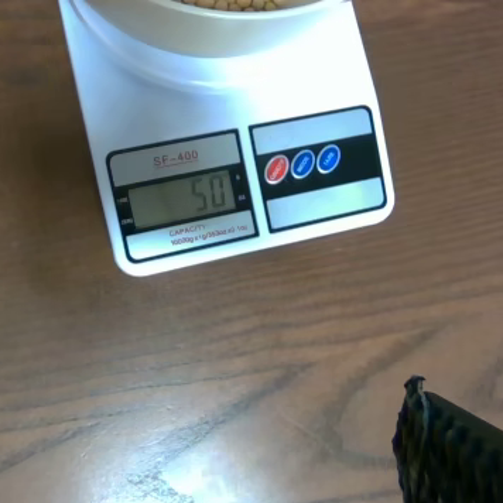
| the display left-right offset relative to the gripper (m) | 0.001 right |
| left/right shift for the scale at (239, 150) (m) | 0.028 right |
| gripper lateral delta to the bowl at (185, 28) (m) | 0.001 right |
| Hand cam up/down from the gripper's centerline for the bowl | up |
